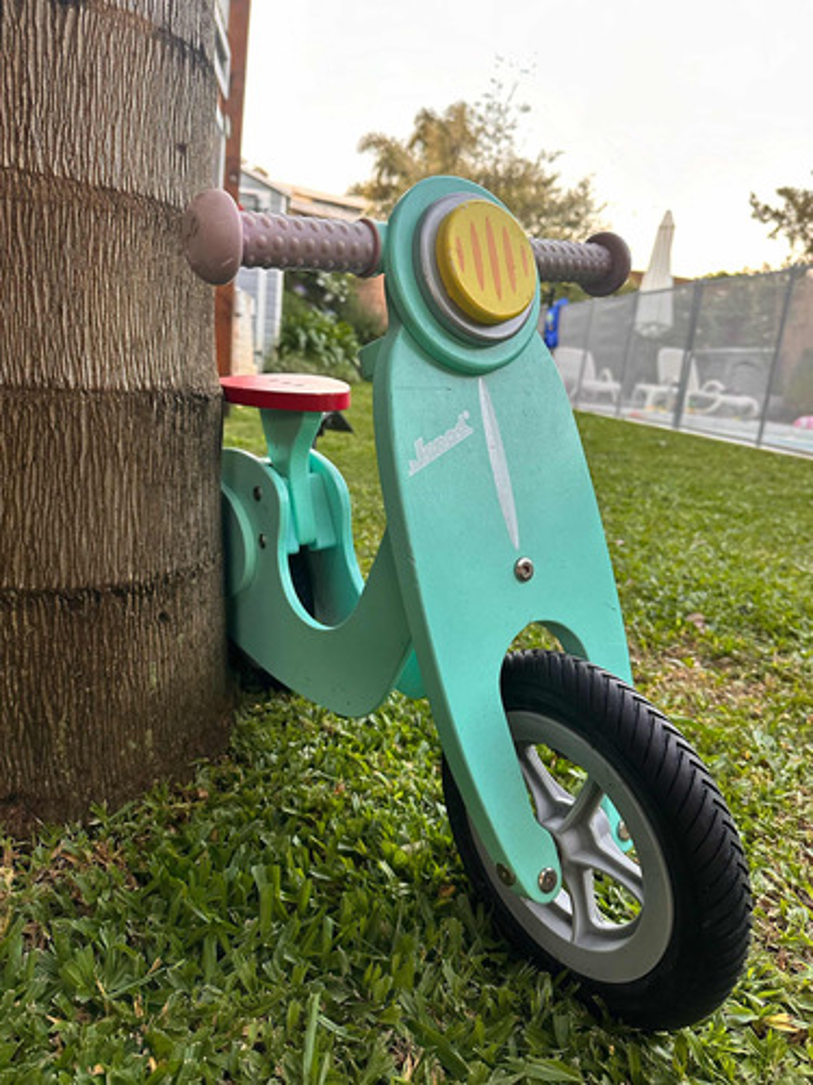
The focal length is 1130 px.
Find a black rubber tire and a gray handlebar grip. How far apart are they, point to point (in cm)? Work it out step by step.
Black rubber tire: pixel (666, 821), depth ≈ 69.7 cm
Gray handlebar grip: pixel (272, 241), depth ≈ 73.8 cm
Gap in the image plane ≈ 44.3 cm
Depth gap = 73.8 − 69.7 = 4.1 cm
Straight-line distance = √(gap in the image plane² + depth gap²) = √(44.3² + 4.1²) = 44.5 cm
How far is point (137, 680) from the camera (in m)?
0.904
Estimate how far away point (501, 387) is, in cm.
81.1
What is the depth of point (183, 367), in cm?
88.2
